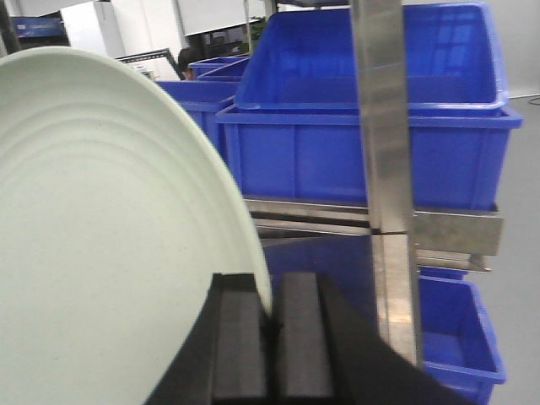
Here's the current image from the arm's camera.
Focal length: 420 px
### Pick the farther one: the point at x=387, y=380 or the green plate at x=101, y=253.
green plate at x=101, y=253

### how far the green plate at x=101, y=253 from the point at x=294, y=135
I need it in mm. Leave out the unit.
545

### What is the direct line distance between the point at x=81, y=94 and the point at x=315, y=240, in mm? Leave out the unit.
546

